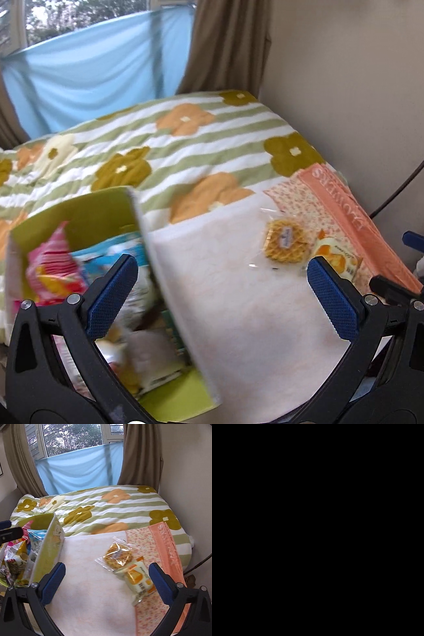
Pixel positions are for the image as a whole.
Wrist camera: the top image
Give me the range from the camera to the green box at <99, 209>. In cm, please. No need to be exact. 24
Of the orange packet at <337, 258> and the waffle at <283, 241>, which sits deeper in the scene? waffle
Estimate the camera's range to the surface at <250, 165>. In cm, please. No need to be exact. 63
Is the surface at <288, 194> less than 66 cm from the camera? yes
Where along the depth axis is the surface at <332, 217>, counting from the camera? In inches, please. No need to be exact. 14
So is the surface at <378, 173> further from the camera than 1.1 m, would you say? no
